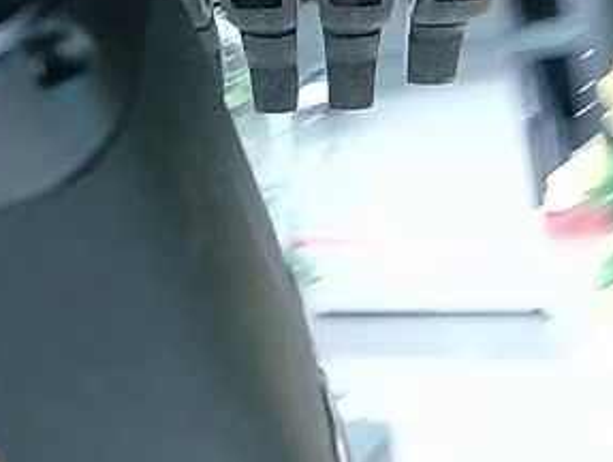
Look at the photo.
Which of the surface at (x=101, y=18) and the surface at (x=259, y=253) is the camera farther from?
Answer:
Probably the surface at (x=259, y=253).
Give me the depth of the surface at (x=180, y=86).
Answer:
The surface at (x=180, y=86) sits about 0.061 m away.
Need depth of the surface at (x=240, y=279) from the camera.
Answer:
About 0.072 m.
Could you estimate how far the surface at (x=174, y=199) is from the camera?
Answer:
About 0.061 m from the camera.
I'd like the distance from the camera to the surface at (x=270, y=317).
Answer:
About 0.078 m from the camera.
